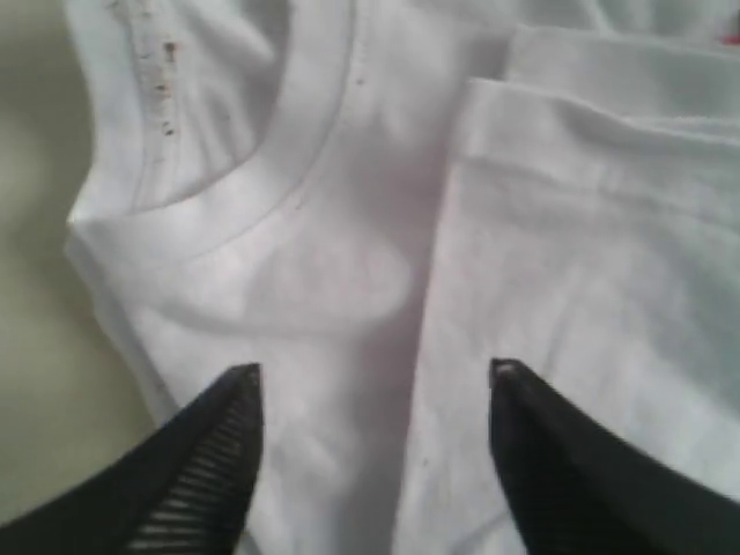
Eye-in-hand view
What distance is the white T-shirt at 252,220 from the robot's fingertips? The white T-shirt at 252,220 is 3.3 inches away.
